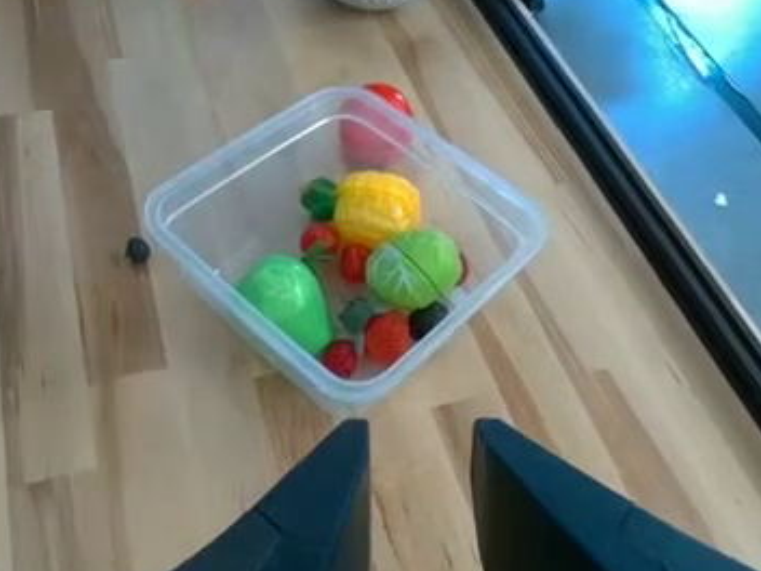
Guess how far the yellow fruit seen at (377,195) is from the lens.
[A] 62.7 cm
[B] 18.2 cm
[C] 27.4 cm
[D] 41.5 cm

[D] 41.5 cm

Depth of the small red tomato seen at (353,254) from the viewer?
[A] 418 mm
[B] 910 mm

[A] 418 mm

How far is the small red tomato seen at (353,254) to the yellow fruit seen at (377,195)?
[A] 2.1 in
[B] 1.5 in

[B] 1.5 in

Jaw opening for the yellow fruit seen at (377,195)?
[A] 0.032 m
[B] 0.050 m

[B] 0.050 m

